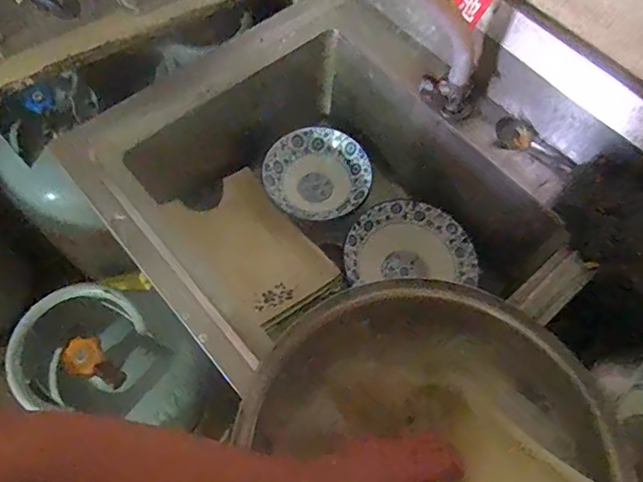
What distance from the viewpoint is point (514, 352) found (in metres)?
0.558

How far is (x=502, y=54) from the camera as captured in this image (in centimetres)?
72.4

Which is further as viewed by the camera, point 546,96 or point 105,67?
point 105,67

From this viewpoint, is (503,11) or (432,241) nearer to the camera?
(503,11)

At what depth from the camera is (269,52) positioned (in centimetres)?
83.2

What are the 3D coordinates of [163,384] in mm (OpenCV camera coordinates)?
(-259, 234, 823)

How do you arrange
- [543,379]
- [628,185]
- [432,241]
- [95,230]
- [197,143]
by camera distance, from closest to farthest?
[543,379], [628,185], [197,143], [432,241], [95,230]

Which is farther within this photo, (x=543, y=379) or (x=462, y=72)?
(x=462, y=72)

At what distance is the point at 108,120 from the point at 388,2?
1.577 feet

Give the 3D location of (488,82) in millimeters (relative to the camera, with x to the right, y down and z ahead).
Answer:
(244, -232, 750)

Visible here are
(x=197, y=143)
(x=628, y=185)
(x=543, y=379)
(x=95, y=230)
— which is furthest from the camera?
(x=95, y=230)

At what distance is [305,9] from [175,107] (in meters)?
0.282

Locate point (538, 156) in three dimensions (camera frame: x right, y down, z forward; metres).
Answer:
(0.324, -0.127, 0.766)

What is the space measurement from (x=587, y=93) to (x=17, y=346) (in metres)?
0.847

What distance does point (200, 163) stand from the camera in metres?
0.834

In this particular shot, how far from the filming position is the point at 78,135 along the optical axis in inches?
27.77

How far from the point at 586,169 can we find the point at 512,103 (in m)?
0.139

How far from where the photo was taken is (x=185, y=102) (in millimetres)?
769

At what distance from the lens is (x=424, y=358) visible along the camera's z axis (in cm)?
58.7

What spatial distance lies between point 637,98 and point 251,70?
1.806 ft

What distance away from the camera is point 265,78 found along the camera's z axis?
841mm

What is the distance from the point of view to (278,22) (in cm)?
84.6

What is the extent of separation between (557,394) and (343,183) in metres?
0.566
